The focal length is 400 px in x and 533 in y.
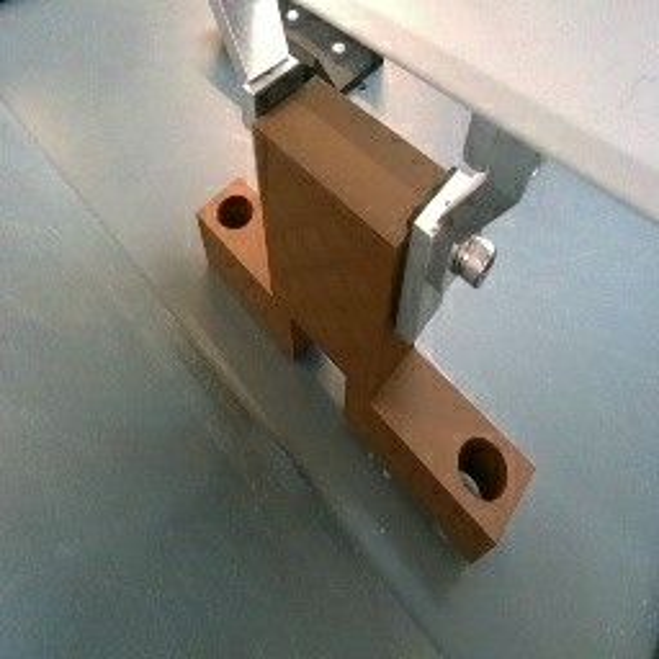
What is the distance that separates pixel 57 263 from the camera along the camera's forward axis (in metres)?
0.192

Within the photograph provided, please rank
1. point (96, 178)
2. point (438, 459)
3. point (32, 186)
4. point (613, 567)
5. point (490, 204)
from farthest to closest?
point (96, 178)
point (32, 186)
point (613, 567)
point (438, 459)
point (490, 204)

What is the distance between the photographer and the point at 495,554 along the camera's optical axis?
0.585 feet

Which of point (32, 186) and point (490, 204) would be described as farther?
point (32, 186)

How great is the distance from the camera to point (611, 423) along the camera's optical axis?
0.675ft

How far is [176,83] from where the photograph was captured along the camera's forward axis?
306 millimetres

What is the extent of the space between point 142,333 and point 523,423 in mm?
192

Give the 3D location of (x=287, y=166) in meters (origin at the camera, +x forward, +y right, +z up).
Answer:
(0.129, -0.011, 0.039)

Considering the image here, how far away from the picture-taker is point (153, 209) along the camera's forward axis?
0.832 feet

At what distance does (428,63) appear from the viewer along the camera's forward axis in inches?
2.99

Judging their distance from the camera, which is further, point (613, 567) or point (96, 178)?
point (96, 178)

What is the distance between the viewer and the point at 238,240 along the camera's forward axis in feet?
0.679

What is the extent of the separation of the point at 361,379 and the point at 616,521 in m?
0.135

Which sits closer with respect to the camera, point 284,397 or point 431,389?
point 431,389

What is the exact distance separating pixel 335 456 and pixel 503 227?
0.160 m

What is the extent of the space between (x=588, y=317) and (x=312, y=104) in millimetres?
192

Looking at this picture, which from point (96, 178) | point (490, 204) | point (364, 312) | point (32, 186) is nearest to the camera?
point (490, 204)

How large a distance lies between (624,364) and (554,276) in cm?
5.2

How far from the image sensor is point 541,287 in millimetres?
240

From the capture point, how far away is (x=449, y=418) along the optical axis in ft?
0.544

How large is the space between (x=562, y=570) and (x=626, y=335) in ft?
0.378

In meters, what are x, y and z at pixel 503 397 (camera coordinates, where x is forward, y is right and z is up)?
(0.210, 0.095, -0.027)

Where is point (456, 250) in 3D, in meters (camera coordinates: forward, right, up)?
(0.111, 0.037, 0.016)
